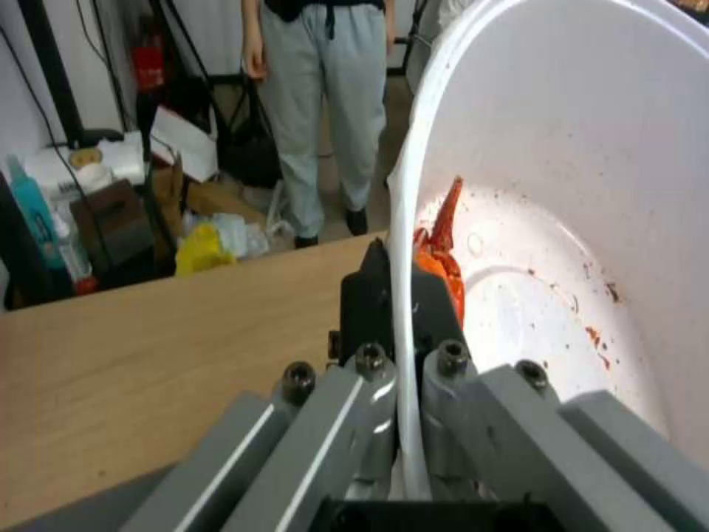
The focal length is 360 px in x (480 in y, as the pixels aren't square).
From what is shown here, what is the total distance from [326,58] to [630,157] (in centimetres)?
113.3

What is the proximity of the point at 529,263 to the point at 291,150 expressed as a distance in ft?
4.276

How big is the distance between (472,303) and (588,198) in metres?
0.108

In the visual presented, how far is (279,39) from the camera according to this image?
1.209 metres

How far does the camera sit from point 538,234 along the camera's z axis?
0.828 feet

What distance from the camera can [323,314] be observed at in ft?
2.036

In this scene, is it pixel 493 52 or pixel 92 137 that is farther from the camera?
pixel 92 137

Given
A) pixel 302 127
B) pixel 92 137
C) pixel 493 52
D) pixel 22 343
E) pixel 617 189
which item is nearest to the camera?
pixel 493 52

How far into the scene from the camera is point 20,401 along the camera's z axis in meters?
0.472

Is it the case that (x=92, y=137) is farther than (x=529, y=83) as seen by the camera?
Yes

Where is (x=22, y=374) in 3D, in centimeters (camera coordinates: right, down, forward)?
(-46.3, 11.5, 49.3)

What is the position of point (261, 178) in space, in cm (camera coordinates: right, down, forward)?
(-50.0, -35.5, 193.8)

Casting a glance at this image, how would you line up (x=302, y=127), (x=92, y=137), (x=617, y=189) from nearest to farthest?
(x=617, y=189), (x=92, y=137), (x=302, y=127)

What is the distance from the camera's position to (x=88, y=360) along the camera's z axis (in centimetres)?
51.7

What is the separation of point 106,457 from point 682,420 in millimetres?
578

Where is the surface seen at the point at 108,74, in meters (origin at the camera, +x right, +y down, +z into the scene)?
(-0.975, -0.568, 1.402)

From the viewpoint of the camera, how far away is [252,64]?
49.12 inches

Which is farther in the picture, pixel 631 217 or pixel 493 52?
pixel 631 217

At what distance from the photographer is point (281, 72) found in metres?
1.267

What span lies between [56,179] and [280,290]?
0.664m

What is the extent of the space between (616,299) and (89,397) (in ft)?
2.005

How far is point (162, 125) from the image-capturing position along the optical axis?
165.7cm

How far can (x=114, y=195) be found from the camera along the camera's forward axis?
2.909 ft
